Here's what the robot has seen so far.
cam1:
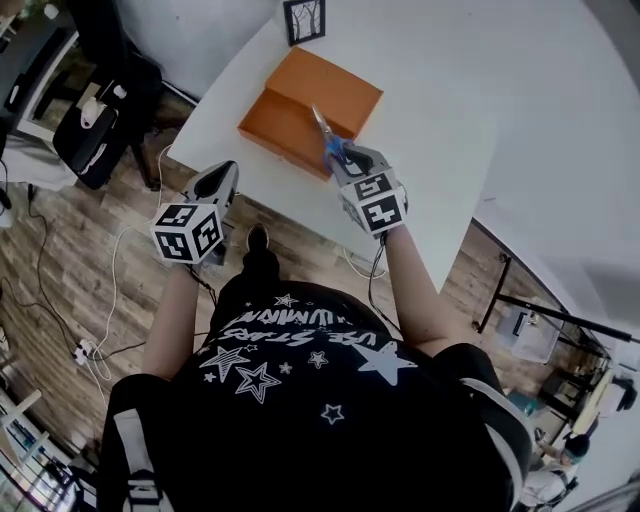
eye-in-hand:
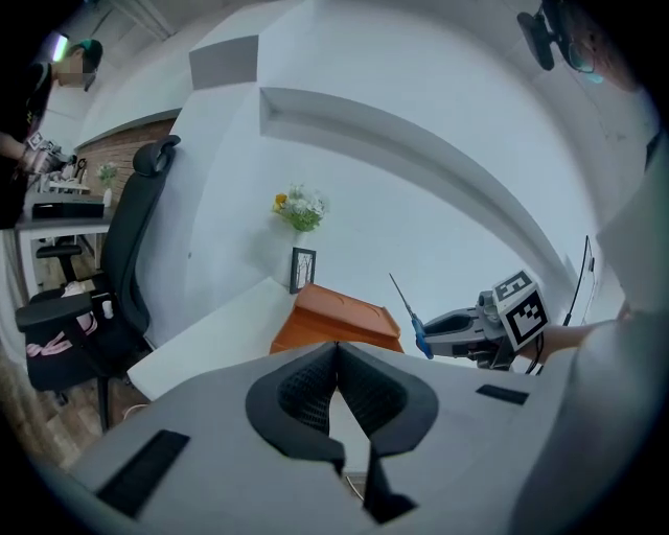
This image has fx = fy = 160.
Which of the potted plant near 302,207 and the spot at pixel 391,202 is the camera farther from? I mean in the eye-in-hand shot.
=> spot at pixel 391,202
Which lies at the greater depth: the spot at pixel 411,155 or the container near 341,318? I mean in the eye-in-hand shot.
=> spot at pixel 411,155
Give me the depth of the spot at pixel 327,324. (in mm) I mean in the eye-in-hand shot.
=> 329
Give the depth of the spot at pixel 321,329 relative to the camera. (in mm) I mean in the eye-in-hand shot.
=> 338
